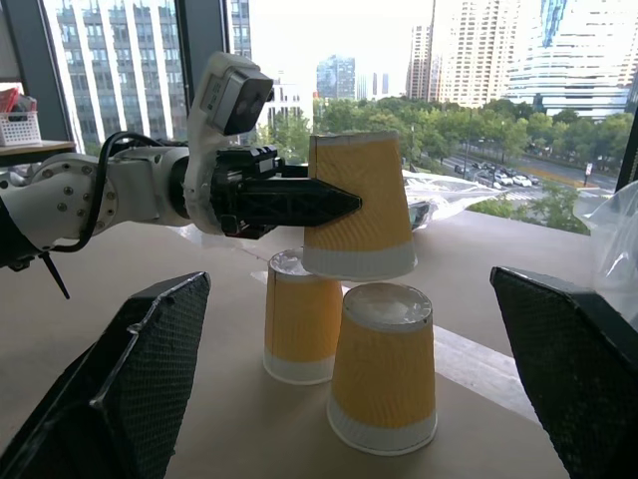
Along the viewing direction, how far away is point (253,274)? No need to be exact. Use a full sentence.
Point (253,274) lies at roughly 458 millimetres from the camera.

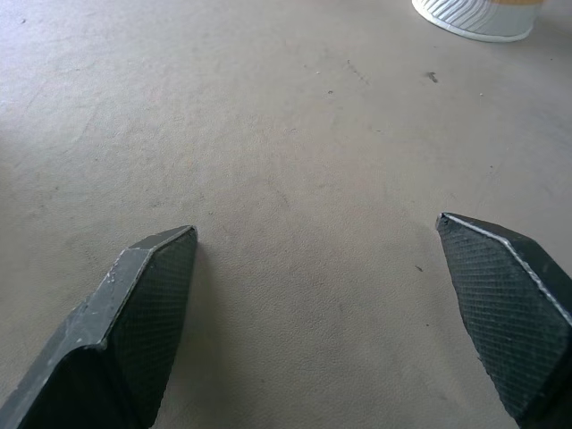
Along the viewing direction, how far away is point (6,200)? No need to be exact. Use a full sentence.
Point (6,200) lies at roughly 105 millimetres from the camera.

